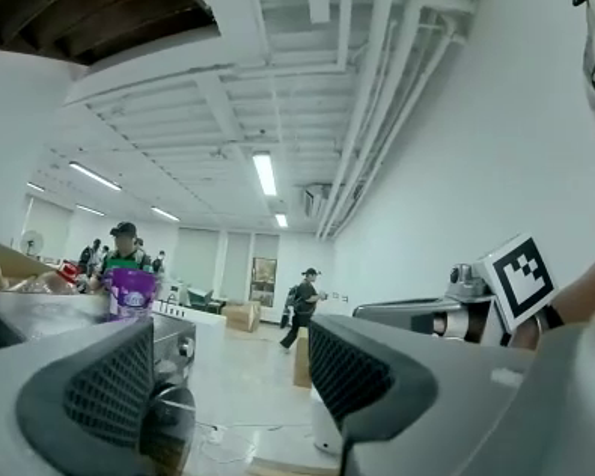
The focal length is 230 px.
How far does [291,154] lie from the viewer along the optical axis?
281.2cm

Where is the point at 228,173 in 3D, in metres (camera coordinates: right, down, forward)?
(-1.059, -1.007, 3.358)

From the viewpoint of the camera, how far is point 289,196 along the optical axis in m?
4.224

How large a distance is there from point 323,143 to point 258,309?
3.960m

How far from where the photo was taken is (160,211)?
15.359 feet

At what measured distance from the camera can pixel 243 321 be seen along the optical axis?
472.8 cm

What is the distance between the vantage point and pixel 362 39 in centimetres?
124.3

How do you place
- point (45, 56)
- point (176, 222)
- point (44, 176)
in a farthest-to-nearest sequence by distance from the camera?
point (176, 222) > point (44, 176) > point (45, 56)

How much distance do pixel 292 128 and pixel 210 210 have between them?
356.7 cm

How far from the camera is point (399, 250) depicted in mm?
2180

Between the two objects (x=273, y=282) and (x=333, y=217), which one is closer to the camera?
(x=333, y=217)

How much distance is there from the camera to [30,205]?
2931 mm

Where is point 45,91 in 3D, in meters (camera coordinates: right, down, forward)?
(-1.721, -1.036, 0.768)

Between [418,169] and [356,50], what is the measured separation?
1.028 m

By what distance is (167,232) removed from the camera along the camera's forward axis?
4.983 meters

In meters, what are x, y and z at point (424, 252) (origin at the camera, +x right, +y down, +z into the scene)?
(0.950, 0.119, 1.720)

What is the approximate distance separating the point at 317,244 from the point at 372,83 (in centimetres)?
428.4

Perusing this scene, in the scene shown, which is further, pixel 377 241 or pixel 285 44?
pixel 377 241

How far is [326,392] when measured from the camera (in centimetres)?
7.9

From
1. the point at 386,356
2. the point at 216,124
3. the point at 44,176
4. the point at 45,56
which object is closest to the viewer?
the point at 386,356

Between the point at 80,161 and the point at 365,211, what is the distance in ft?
16.092

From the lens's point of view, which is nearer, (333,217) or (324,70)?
(324,70)

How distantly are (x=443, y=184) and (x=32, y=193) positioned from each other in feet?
23.417
